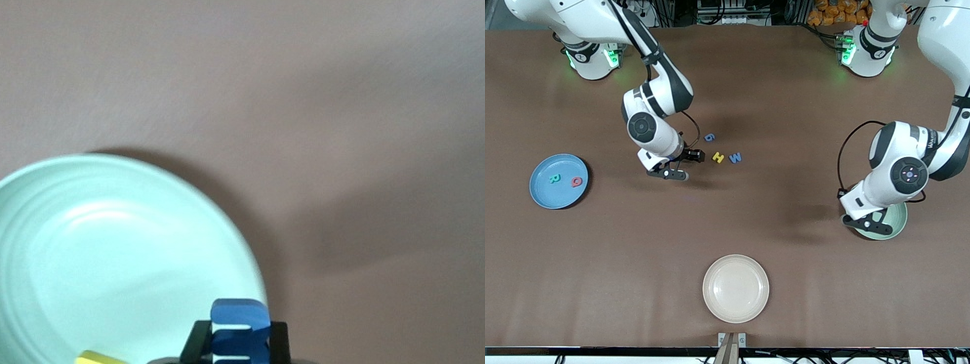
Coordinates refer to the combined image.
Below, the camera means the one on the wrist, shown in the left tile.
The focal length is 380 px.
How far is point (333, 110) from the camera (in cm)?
22.7
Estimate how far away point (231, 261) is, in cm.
24.1
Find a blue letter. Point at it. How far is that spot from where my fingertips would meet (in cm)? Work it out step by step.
Where the fingertips would meet: at (240, 354), depth ≈ 16.4 cm
Blue letter: at (238, 339), depth ≈ 14.6 cm
Forward = object depth − fingertip depth = 14.6 − 16.4 = -1.8 cm
Right of the fingertips ≈ 0.1 cm
Down from the fingertips ≈ -1.3 cm
Total distance = √(forward² + right² + down²) = √((-1.8)² + 0.1² + (-1.3)²) = 2.2 cm
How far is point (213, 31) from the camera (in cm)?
21.8
